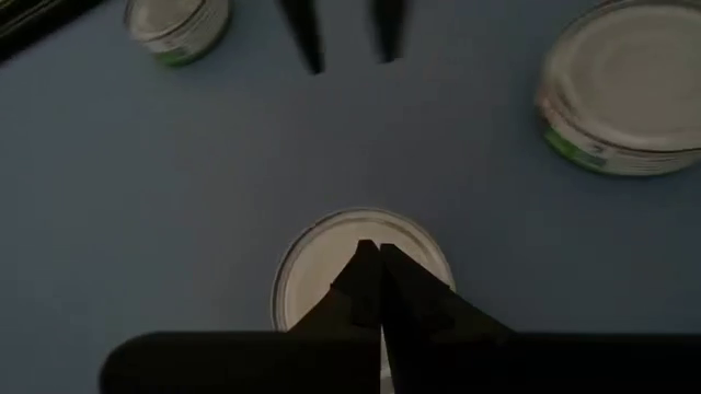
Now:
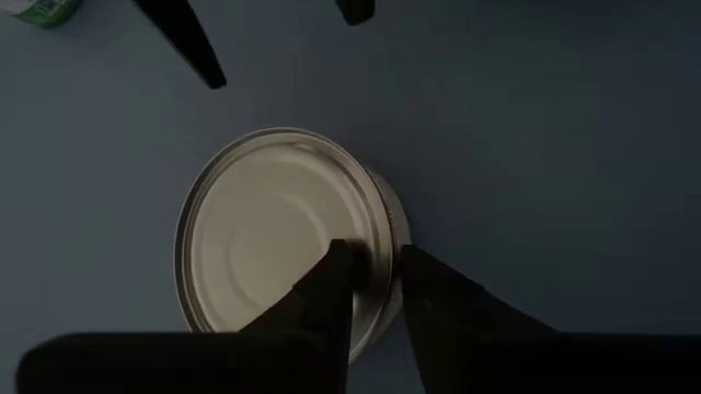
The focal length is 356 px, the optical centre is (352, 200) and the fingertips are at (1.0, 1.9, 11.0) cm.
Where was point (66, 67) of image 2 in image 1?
[181, 102]
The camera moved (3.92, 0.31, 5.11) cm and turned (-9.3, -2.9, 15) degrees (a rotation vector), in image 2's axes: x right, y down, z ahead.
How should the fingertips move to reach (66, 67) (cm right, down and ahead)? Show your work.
In image 1: (181, 102)
Lens distortion: small
Corrected for the turn = (181, 102) rotated by (9.3, 2.9, -15) degrees = (167, 88)
Disparity in x = 167 - 66 = 101 px
Pixels from centre = 167 - 352 = -185 px
Depth = (focal length × move right - pixels from centre × move ahead) / disparity = (356 × 3.92 - (-185) × 5.11) / 101 = (1395.52 - (-945.35)) / 101 = 2340.87 / 101 = 23.2 cm
Right of the camera ≈ -18.9 cm
Down from the camera ≈ -8.8 cm
Offset = (right, down, depth) - fingertips = (-18.9, -8.8, 23.2) - (1.0, 1.9, 11.0) = (-19.9, -10.7, 12.2) cm
Would closing now pinch that exact spot? no
